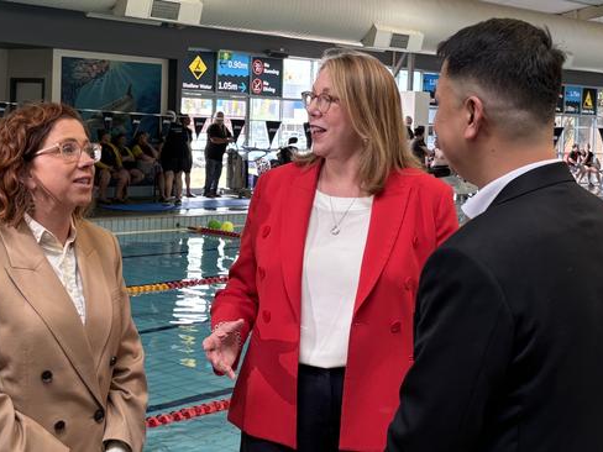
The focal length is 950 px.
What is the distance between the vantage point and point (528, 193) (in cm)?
134

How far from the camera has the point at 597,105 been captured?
27840mm

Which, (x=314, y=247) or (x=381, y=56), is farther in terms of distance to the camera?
(x=381, y=56)

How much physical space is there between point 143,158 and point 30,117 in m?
13.6

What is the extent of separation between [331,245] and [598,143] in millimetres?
28144

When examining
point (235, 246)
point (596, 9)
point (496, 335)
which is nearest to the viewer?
point (496, 335)

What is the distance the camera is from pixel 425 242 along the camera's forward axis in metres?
2.28

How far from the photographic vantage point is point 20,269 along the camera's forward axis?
7.06 feet

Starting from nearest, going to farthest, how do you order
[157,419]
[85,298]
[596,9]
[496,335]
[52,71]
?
[496,335] → [85,298] → [157,419] → [52,71] → [596,9]

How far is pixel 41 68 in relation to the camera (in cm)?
1532

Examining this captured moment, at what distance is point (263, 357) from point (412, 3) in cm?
1430

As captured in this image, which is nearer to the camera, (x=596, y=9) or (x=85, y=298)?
(x=85, y=298)

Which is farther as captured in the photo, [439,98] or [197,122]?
[197,122]

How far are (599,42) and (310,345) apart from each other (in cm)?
1877

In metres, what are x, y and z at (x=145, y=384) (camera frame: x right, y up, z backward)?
(-0.40, -0.41, -2.44)

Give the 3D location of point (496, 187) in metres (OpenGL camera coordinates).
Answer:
(0.28, 0.06, -1.37)

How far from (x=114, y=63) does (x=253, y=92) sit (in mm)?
4087

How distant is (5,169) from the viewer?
2.23 meters

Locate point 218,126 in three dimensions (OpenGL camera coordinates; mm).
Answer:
(-1475, 1759, -16838)

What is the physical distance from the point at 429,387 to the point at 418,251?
3.34 ft

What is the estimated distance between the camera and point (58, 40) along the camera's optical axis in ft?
48.6

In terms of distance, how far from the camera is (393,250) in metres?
2.22

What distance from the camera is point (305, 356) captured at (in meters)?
2.21
